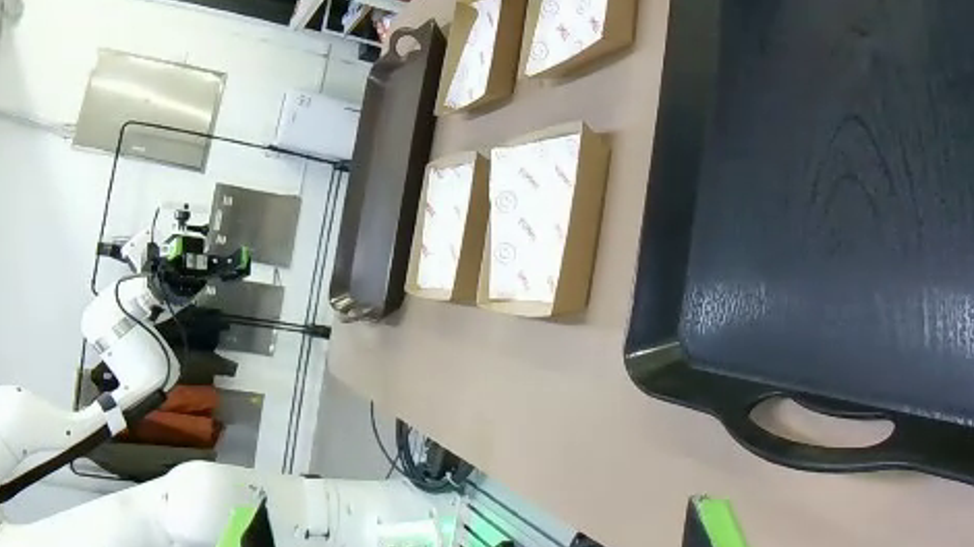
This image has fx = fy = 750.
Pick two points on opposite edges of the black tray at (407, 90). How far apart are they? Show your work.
Real span ≈ 41.7 cm
Edge pixels: (361, 318), (413, 30)
Apparent span = √((413 - 361)² + (318 - 30)²) = 293 px
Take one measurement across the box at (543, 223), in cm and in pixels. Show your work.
Real span ≈ 14.9 cm
Edge pixels: (535, 315), (552, 129)
Apparent span = √((552 - 535)² + (315 - 129)²) = 187 px
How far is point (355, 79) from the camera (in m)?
4.165
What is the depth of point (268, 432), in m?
4.231
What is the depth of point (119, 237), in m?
3.725
